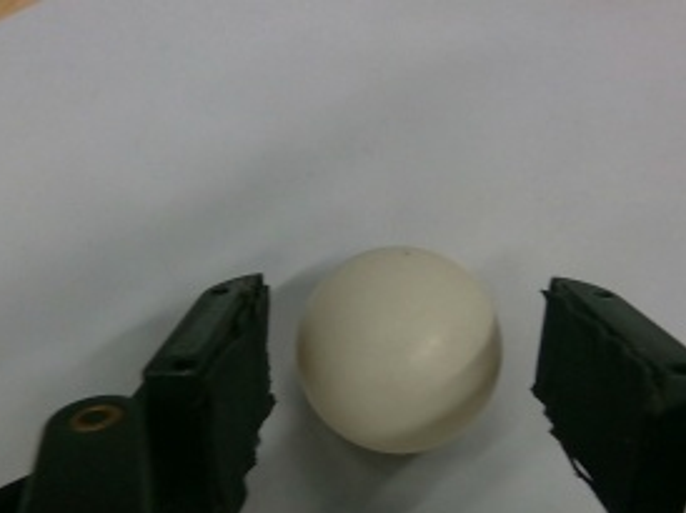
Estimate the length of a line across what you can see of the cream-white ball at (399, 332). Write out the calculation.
True size ≈ 3.8 cm
Edges: (399, 248), (399, 454)
Apparent size = 454 - 248 = 206 px
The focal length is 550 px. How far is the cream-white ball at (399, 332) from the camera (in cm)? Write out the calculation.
Depth = focal length × true size / apparent size = 550 × 3.8 / 206 = 10.1 cm
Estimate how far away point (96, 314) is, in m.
0.13
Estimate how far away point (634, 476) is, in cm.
7.1
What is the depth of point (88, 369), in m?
0.12
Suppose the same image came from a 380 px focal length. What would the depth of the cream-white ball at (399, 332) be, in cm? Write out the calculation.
Depth = focal length × true size / apparent size = 380 × 3.8 / 206 = 7.0 cm
